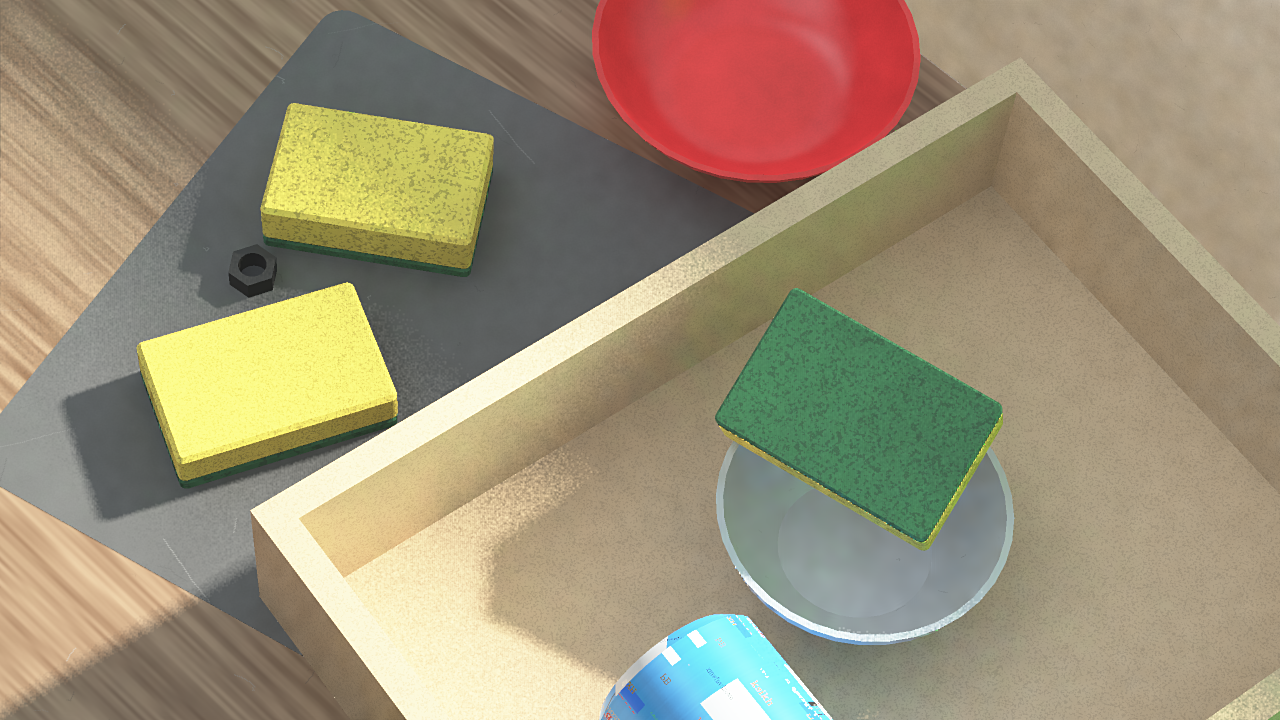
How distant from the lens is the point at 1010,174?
1364 millimetres

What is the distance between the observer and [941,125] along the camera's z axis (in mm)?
1311

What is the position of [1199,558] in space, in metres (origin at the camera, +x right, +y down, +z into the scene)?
(0.238, 0.085, 1.289)

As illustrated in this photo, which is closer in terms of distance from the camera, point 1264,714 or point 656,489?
point 1264,714

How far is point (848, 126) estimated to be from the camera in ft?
4.55

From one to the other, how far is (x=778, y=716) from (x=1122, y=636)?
0.19 metres

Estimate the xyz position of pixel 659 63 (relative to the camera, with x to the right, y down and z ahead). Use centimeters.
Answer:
(0.9, -13.8, 140.6)

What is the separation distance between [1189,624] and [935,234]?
21.7 centimetres

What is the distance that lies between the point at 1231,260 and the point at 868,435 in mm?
689

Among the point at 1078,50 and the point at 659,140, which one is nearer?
the point at 659,140

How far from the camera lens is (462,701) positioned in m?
1.24

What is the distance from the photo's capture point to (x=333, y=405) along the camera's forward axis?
1279 mm

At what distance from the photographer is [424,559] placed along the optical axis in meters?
1.27

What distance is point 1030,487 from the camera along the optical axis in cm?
130.2

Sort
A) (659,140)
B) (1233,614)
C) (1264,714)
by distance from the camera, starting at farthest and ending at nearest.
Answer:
(659,140) → (1233,614) → (1264,714)

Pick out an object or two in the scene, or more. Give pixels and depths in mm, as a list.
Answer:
- sponge (860, 418): 1218 mm

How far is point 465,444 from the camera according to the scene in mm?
1238

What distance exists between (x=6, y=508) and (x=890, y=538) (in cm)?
37.3
